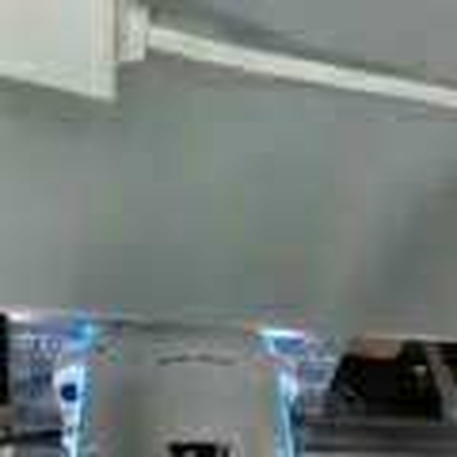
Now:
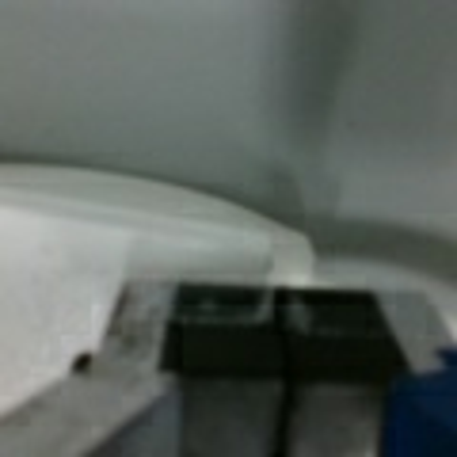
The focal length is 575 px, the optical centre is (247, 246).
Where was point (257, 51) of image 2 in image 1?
out of view
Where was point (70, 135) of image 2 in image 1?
out of view
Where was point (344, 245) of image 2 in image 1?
[165, 9]
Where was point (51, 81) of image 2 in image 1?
out of view
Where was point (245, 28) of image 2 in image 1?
out of view
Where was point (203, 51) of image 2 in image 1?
out of view
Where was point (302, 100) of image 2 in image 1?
out of view
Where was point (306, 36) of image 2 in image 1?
out of view
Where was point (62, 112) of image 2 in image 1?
out of view
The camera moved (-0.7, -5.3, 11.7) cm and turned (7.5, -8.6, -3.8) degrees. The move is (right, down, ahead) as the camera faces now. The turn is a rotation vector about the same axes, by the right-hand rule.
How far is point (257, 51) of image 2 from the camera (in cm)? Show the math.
Same point in image 1: out of view, so can't triangulate
Depth ~ 7.4 cm
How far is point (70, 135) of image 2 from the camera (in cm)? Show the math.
Same point in image 1: out of view, so can't triangulate
Depth ~ 7.9 cm
